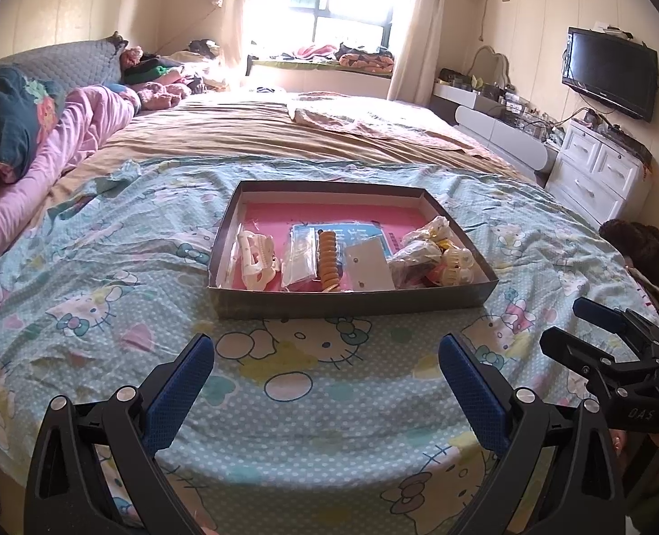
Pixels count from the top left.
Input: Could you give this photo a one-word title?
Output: Bedroom
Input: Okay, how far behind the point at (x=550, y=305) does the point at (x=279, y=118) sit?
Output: 58.2 cm
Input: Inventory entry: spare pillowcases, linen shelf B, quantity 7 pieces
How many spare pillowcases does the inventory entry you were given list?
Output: The entry lists 7 pieces.
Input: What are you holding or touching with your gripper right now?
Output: My gripper isn't holding anything; its jaws are open and empty.
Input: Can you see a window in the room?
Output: Yes, at the back.
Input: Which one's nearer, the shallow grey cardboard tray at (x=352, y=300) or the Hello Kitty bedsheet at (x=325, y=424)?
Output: the Hello Kitty bedsheet
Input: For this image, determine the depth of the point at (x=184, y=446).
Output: 14.3 cm
